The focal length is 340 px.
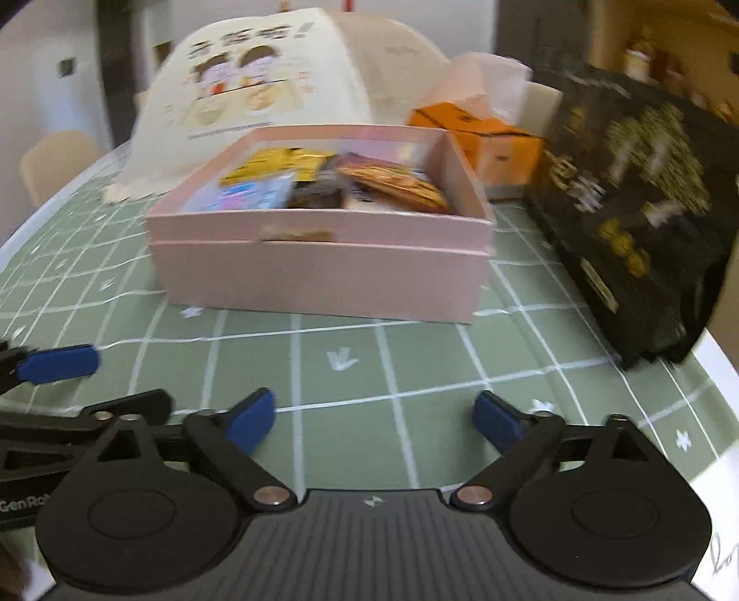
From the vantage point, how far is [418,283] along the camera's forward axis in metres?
0.179

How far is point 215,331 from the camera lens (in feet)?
0.613

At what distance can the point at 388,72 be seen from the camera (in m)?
0.526

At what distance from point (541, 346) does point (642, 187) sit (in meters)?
0.124

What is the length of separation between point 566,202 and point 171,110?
0.470 meters

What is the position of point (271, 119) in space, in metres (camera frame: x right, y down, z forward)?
(-0.119, -0.225, 0.342)

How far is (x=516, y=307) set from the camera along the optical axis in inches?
8.17

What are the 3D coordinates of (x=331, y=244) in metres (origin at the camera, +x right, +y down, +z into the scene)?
(-0.021, -0.034, 0.165)

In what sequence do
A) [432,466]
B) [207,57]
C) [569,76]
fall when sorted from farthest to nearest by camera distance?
[207,57] > [569,76] > [432,466]

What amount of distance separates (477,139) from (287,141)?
18.2 cm

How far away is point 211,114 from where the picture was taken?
0.341 m

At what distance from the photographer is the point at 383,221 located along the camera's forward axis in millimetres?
157

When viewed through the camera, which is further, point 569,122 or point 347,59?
point 347,59

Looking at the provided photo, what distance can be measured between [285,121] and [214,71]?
0.142 meters

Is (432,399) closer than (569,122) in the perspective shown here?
Yes

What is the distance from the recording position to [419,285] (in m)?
0.179

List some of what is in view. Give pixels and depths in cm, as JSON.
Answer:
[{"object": "orange-brown packet", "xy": [393, 183], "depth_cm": 23.2}]

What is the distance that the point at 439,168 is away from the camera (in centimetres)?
30.4
